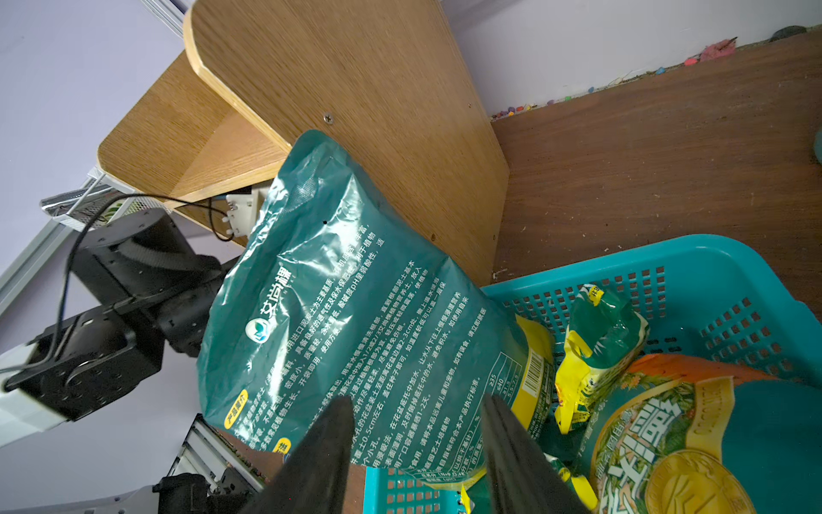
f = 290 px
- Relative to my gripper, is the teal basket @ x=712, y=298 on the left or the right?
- right
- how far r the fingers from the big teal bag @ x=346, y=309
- 0.119 meters
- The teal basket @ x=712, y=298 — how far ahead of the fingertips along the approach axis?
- 0.144 meters
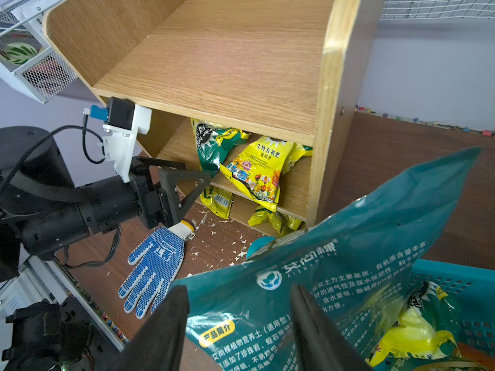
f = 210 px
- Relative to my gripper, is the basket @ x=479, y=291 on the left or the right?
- right
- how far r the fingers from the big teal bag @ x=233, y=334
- 0.068 meters
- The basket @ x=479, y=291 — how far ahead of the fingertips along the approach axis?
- 0.127 meters
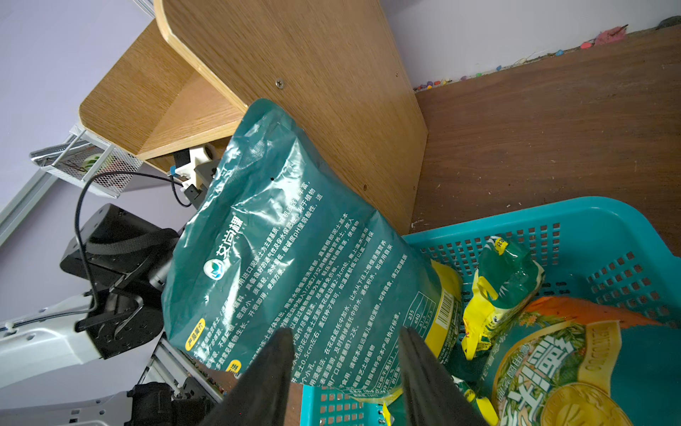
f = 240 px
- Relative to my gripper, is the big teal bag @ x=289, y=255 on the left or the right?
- left
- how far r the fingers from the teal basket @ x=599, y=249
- 0.301 meters
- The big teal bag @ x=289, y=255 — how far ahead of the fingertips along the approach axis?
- 0.098 meters
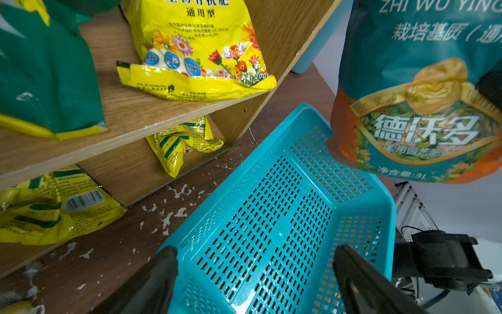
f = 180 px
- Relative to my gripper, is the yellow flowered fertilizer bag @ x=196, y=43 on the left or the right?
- left
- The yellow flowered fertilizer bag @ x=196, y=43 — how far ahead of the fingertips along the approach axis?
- 0.090 meters
